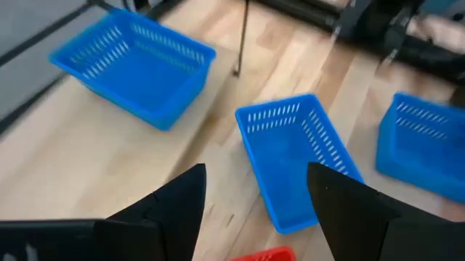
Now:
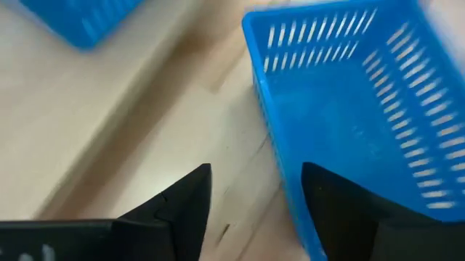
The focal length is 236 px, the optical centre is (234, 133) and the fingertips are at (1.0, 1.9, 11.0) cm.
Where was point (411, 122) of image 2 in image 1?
[323, 155]
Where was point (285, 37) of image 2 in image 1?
[256, 117]
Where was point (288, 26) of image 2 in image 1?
[257, 113]
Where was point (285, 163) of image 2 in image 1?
[260, 180]
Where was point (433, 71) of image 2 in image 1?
[326, 131]
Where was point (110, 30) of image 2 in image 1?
[175, 120]
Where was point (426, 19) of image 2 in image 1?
[319, 108]
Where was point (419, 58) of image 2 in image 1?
[320, 125]
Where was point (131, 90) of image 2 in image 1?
[183, 152]
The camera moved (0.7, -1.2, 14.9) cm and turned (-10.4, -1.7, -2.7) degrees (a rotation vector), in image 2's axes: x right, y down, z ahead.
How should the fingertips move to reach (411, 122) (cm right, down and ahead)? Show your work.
In image 1: (323, 155)
Lens distortion: small
Without the rotation = (323, 155) rotated by (10.4, 1.7, 2.7) degrees = (331, 116)
Shift in x = 331 - 411 = -80 px
Pixels from centre = 331 - 234 = 97 px
Depth = (focal length · move right - pixels from centre · move ahead) / shift = (236 · 0.7 - 97 · 14.9) / (-80) = (165.2 - 1445.3) / (-80) = -1280.1 / (-80) = 16.0 cm
Right of the camera = (x - centre x) · depth / focal length = (411 - 234) · 16.0 / 236 = 12.0 cm
Down from the camera = (y - centre y) · depth / focal length = (122 - 133) · 16.0 / 236 = -0.7 cm
Offset = (right, down, depth) - fingertips = (12.0, -0.7, 16.0) - (1.0, 1.9, 11.0) = (11.0, -2.6, 5.0) cm
Between the fingers? no
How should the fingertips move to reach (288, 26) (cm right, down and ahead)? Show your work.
In image 1: (257, 113)
Lens distortion: small
Without the rotation = (257, 113) rotated by (10.4, 1.7, 2.7) degrees = (267, 70)
Shift in y = 70 - 26 = 44 px
Pixels from centre = 70 - 133 = -63 px
Depth = (focal length · move down - pixels from centre · move ahead) / shift = (236 · (-1.2) - (-63) · 14.9) / 44 = (-283.2 - (-938.7)) / 44 = 655.5 / 44 = 14.9 cm
Right of the camera = (x - centre x) · depth / focal length = (288 - 234) · 14.9 / 236 = 3.4 cm
Down from the camera = (y - centre y) · depth / focal length = (26 - 133) · 14.9 / 236 = -6.8 cm
Offset = (right, down, depth) - fingertips = (3.4, -6.8, 14.9) - (1.0, 1.9, 11.0) = (2.4, -8.7, 3.9) cm
Between the fingers? no
